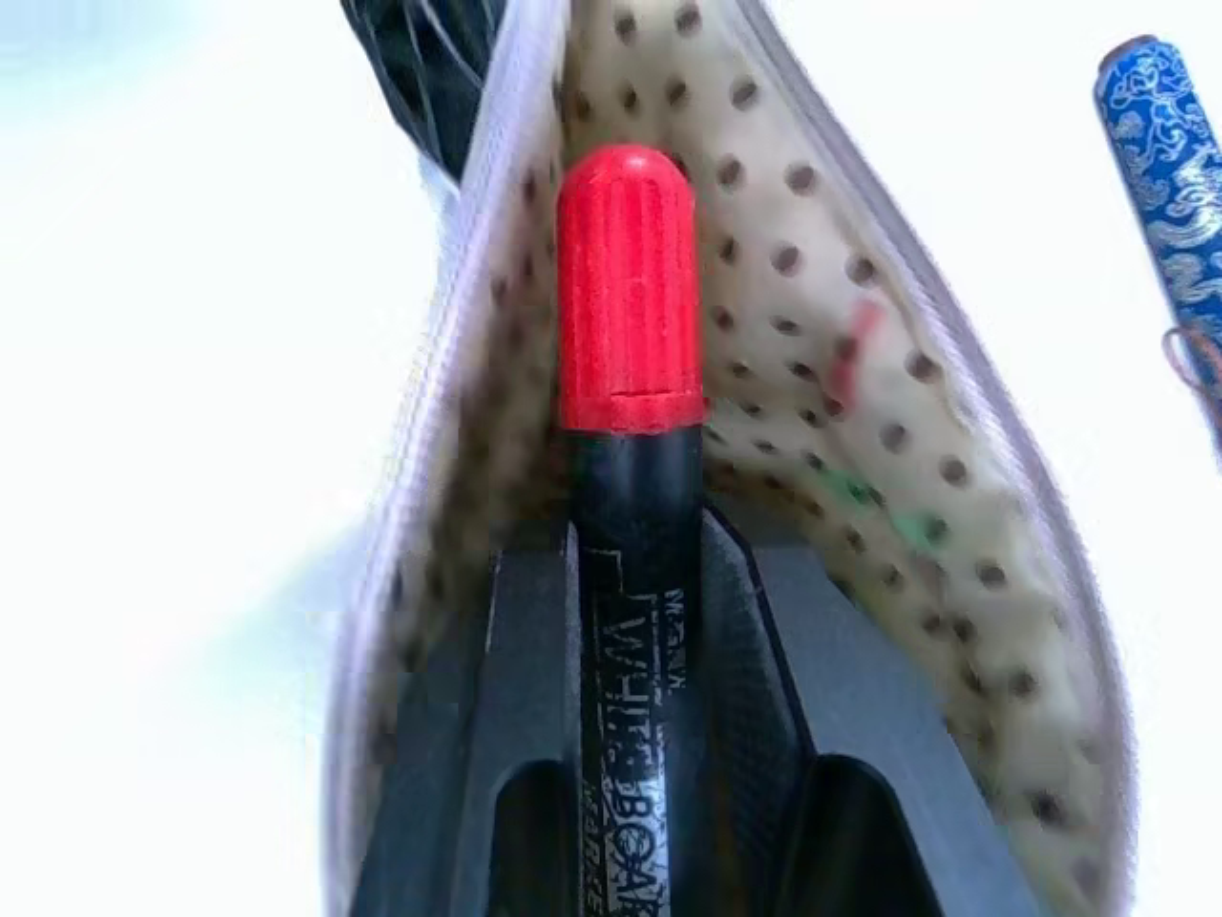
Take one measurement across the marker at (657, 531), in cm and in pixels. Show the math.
Real size ≈ 1.5 cm
Edges: (578, 533), (700, 531)
Apparent size = √((700 - 578)² + (533 - 531)²) = 122 px
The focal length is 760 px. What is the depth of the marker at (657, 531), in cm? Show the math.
Depth = focal length × real size / apparent size = 760 × 1.5 / 122 = 9.3 cm
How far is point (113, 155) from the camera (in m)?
0.180
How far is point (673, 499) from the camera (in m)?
0.090
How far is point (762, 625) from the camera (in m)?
0.069
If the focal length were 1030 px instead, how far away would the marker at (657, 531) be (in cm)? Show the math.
Depth = focal length × real size / apparent size = 1030 × 1.5 / 122 = 12.7 cm
